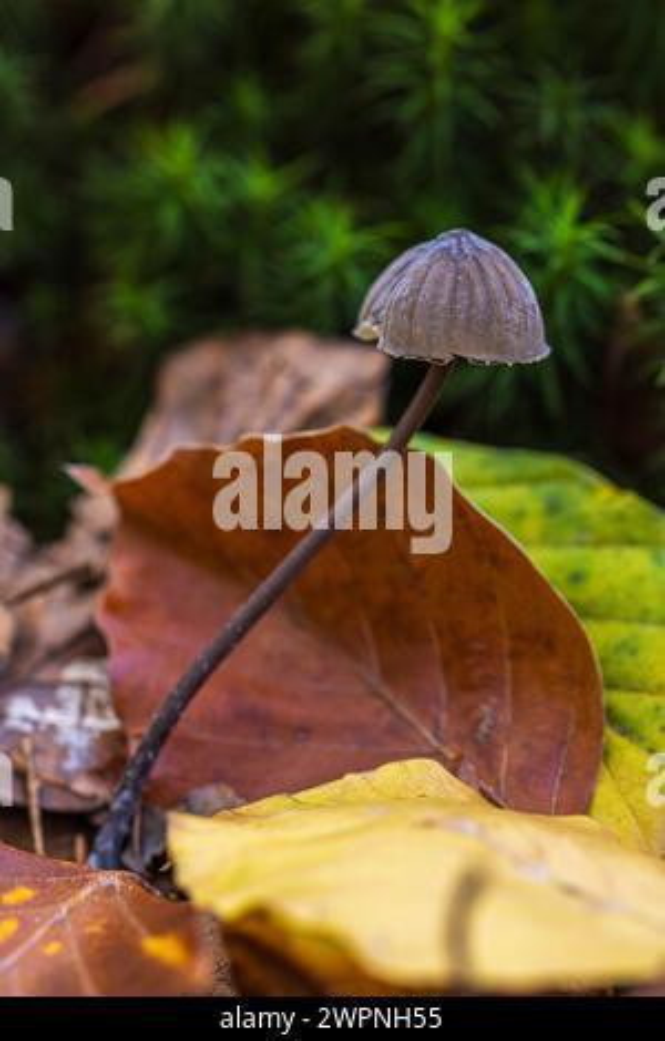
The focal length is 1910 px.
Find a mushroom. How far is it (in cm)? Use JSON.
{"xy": [402, 324], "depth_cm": 17.9}
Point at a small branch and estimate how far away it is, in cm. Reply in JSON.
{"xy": [34, 798], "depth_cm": 20.6}
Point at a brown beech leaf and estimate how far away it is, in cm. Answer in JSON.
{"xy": [349, 650], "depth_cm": 21.0}
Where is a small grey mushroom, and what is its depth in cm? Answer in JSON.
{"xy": [455, 304], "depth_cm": 17.8}
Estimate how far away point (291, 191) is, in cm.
26.5
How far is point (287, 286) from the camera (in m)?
0.262
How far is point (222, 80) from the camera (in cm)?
27.4
